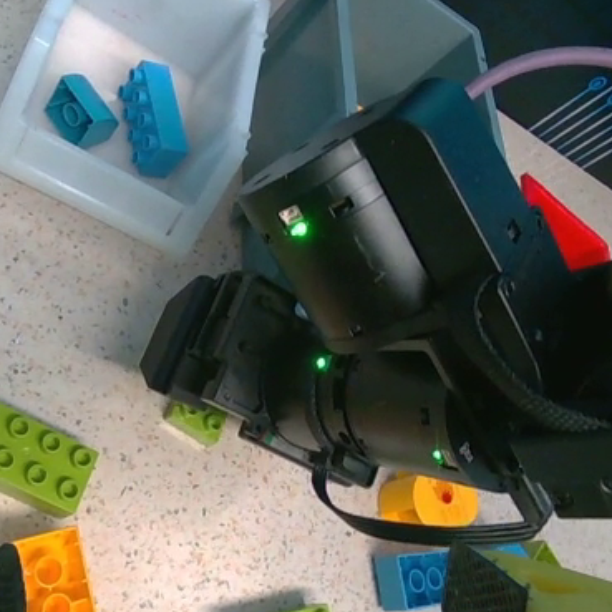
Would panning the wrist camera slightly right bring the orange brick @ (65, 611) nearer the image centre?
No
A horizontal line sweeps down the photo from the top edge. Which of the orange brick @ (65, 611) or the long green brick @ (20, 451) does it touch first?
The long green brick
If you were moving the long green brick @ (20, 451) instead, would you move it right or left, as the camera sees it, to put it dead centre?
Right
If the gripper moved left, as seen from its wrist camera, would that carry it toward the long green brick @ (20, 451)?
Yes
